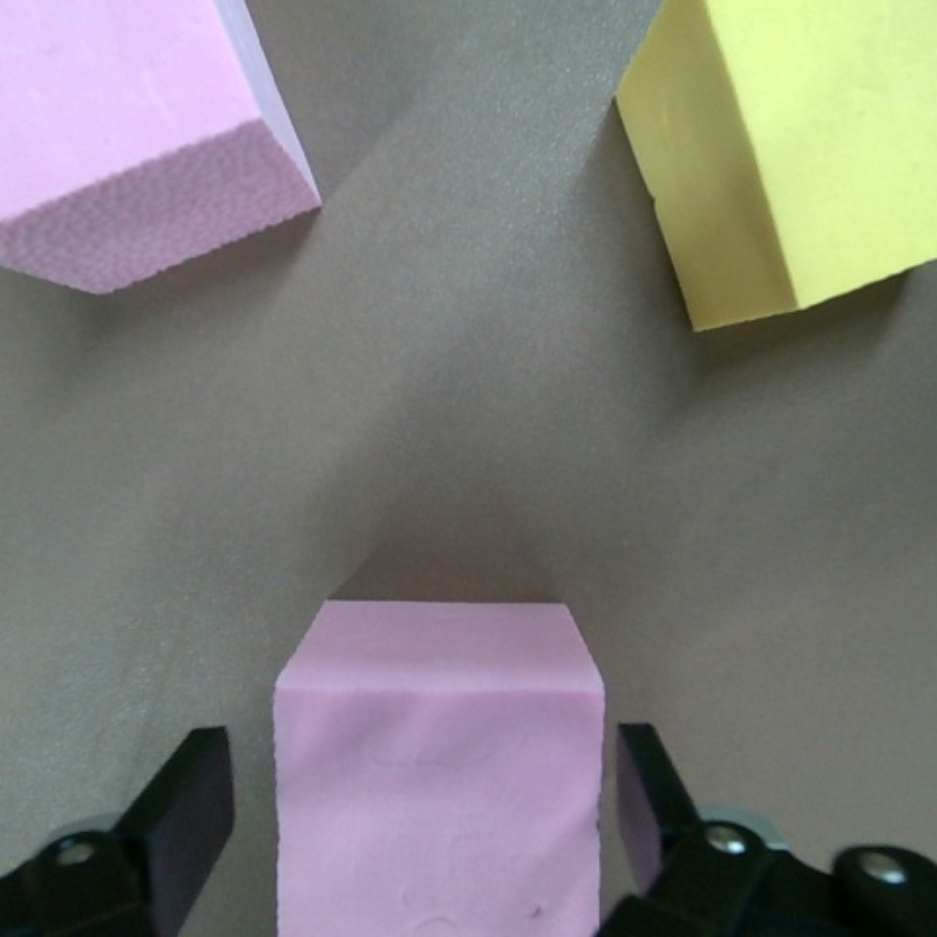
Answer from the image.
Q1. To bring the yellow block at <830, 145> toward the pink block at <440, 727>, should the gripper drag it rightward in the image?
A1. no

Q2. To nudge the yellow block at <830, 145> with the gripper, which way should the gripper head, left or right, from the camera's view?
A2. right

